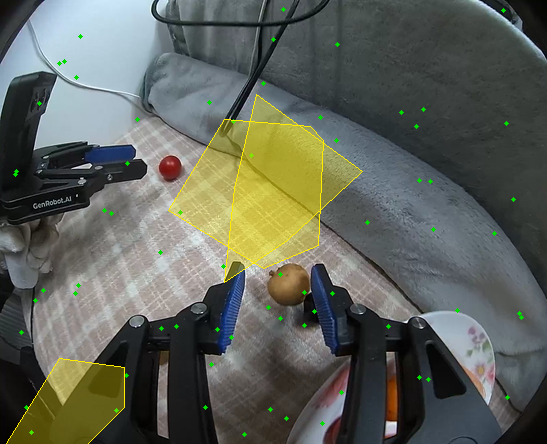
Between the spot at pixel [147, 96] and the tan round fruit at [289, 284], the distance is 0.333 m.
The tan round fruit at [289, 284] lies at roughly 0.128 m from the camera.
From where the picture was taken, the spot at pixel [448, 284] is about 0.108 m away.
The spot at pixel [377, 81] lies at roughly 0.109 m from the camera.
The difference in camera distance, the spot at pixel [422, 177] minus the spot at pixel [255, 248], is -0.055 m.
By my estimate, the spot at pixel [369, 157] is 0.125 m from the camera.
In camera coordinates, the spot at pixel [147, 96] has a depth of 0.246 m.
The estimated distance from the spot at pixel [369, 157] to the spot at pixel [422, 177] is 0.039 m.
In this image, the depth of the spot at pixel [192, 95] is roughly 0.225 m.
